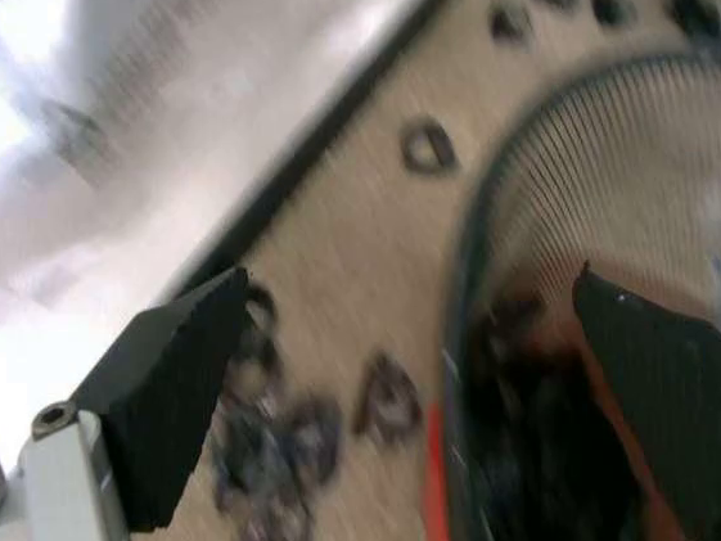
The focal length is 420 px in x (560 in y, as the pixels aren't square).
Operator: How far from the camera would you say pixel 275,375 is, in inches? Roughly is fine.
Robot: Depth: 16 inches.
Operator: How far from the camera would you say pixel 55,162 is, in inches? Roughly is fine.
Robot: Depth: 7 inches.
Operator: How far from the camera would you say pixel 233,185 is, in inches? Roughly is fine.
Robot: Depth: 14 inches.
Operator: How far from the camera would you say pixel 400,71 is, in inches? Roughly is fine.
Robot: Depth: 21 inches.
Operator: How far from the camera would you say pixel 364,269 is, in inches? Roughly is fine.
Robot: Depth: 18 inches.
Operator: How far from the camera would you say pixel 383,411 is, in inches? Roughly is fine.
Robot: Depth: 16 inches.
